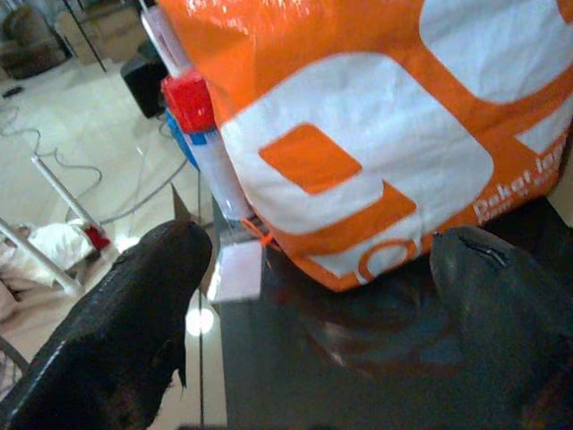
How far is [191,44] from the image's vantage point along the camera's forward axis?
0.251m

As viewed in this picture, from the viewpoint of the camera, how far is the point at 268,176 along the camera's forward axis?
28.3 centimetres

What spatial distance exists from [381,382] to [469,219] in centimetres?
15.9

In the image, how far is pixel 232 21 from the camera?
0.728 feet

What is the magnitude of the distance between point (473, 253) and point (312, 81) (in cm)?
18.1

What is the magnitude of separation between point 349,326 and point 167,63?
267mm

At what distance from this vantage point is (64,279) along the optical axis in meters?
1.159

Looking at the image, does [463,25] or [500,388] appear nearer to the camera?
[500,388]

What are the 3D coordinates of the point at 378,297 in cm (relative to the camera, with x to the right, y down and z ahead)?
(8.3, 7.7, 34.1)

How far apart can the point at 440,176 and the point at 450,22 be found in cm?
11.0

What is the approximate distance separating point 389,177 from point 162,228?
0.219 meters

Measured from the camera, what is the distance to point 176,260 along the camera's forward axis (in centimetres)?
8.0

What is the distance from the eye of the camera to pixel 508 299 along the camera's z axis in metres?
0.069

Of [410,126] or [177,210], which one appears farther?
[177,210]

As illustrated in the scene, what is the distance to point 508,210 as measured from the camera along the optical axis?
0.332 m

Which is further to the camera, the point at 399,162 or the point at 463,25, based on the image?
the point at 399,162

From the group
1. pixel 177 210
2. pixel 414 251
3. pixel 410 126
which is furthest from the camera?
pixel 177 210

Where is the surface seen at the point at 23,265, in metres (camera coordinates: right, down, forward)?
(-0.854, 0.157, 1.150)

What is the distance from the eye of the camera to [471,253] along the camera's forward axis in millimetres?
82

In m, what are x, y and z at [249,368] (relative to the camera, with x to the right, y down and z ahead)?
(-0.037, 0.137, 0.325)

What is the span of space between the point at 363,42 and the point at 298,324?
0.245 meters

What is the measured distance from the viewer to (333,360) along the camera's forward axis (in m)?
0.313

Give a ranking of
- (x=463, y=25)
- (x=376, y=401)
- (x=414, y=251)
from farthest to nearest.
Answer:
(x=414, y=251) → (x=376, y=401) → (x=463, y=25)
